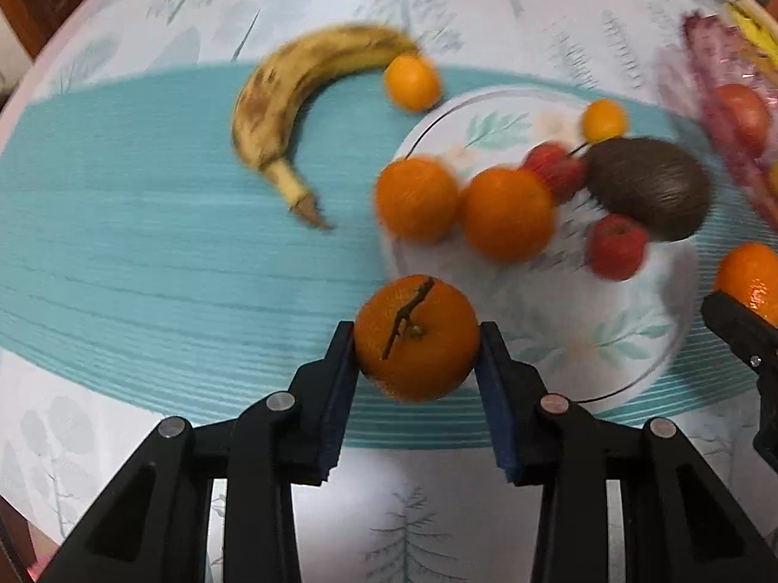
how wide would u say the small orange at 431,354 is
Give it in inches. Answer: ~1.4 in.
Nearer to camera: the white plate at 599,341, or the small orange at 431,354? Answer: The small orange.
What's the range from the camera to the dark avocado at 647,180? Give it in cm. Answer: ~16.1 cm.
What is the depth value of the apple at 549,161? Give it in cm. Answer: ~17.7 cm.
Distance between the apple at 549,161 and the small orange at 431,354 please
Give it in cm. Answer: ~12.6 cm.
